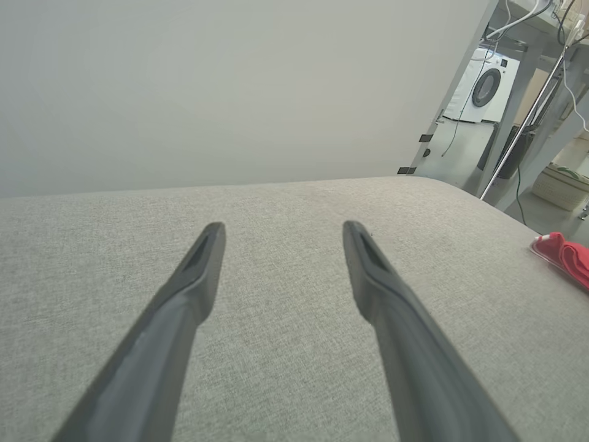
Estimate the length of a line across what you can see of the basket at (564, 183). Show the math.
Real size: about 19.9 cm
Edges: (555, 204), (571, 170)
Size in the image = sqrt((571 - 555)^2 + (204 - 170)^2) = 38 px
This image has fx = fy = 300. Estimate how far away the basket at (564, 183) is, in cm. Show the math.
Distance = focal length * real size / size in the image = 300 * 19.9 / 38 = 157.1 cm
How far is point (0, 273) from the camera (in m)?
0.19
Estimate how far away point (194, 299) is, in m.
0.08
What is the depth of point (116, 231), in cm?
25.3
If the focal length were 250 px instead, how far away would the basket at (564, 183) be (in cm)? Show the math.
Distance = focal length * real size / size in the image = 250 * 19.9 / 38 = 130.9 cm
